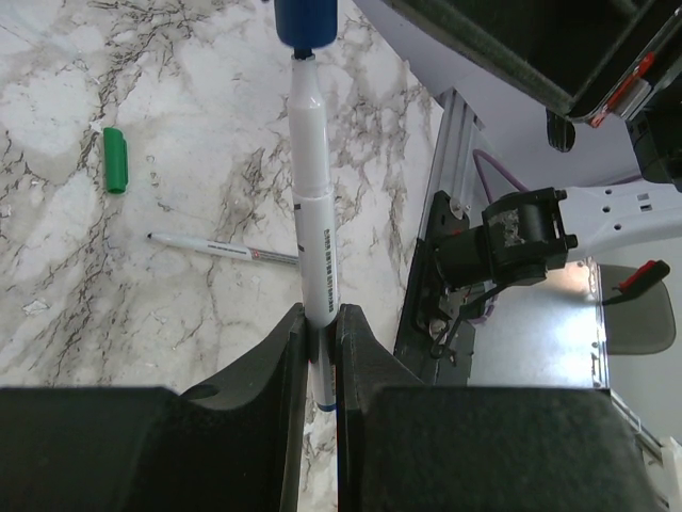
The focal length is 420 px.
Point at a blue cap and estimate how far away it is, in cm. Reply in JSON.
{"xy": [307, 20], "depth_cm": 7.5}
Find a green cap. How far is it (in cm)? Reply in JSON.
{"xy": [114, 160], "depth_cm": 26.5}
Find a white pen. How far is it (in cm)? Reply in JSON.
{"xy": [315, 212], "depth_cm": 10.2}
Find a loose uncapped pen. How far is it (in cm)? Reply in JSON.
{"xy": [224, 248], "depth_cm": 30.4}
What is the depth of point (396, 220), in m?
0.471
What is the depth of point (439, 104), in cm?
63.6
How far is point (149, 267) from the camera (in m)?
0.272
